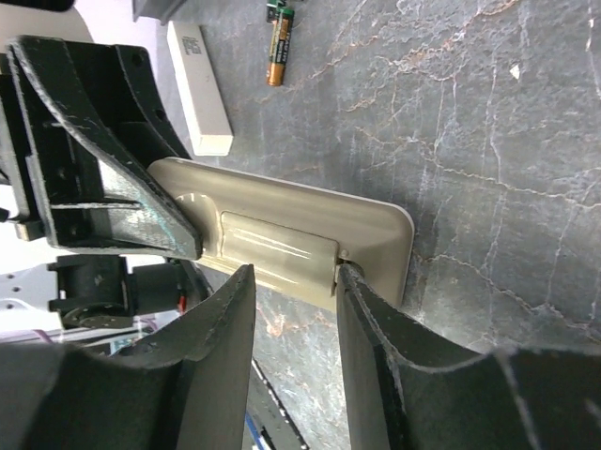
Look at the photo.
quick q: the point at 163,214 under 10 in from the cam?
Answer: Yes
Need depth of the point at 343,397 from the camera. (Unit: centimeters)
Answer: 21.2 cm
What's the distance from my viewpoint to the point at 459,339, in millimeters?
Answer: 140 mm
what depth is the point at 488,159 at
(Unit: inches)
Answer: 4.9 in
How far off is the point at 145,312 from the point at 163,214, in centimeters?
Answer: 35.3 cm
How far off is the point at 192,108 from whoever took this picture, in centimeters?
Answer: 33.5 cm
